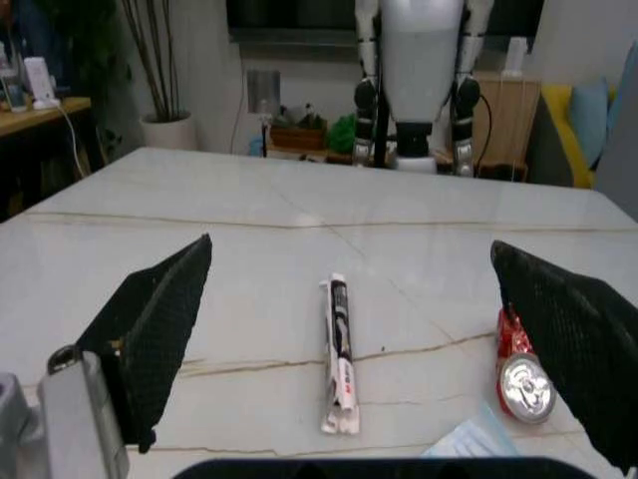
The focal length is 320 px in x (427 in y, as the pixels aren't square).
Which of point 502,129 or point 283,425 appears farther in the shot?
point 502,129

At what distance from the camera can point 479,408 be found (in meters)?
0.366

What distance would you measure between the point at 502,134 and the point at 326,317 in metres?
2.087

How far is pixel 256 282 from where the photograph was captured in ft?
1.735

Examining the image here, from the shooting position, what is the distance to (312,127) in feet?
7.556

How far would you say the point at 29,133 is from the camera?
1.373 m

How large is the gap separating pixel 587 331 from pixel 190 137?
2689 millimetres

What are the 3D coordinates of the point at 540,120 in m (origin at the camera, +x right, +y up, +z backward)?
(1.422, 0.573, -2.043)

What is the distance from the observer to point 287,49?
7.757 ft

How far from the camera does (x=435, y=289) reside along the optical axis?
0.521 meters

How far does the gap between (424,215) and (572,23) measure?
211.0 centimetres

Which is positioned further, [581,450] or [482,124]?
[482,124]

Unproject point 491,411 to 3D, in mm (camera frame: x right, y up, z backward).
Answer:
(198, -146, -363)

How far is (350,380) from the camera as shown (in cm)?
36.8

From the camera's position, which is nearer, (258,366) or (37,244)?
(258,366)

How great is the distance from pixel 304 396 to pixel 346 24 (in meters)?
2.158

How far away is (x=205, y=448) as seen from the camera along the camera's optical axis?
1.080 feet

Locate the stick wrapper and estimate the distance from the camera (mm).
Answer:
(339, 351), 388 mm

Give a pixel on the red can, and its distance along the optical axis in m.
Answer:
(522, 372), 0.361 m
